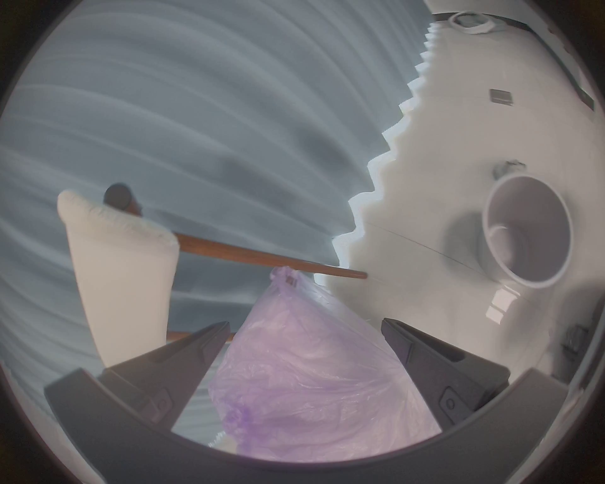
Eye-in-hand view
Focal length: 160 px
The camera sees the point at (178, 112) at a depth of 0.23 metres.
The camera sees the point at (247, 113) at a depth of 0.36 metres.
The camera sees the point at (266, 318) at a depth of 0.23 metres.
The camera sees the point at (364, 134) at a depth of 0.57 metres.
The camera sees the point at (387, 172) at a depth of 0.65 metres.
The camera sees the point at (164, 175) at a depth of 0.30 metres.
